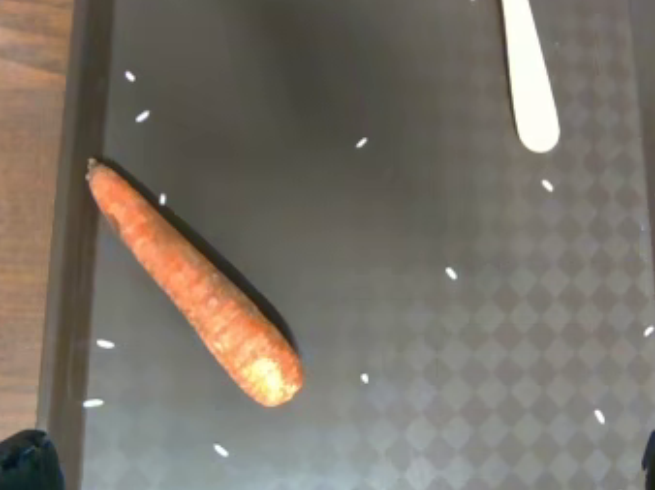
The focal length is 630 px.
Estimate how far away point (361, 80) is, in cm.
30.9
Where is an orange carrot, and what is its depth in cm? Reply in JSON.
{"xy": [196, 283], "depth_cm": 25.5}
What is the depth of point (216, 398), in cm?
27.1
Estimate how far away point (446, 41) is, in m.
0.32
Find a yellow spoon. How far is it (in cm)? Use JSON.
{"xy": [518, 6], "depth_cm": 32.5}
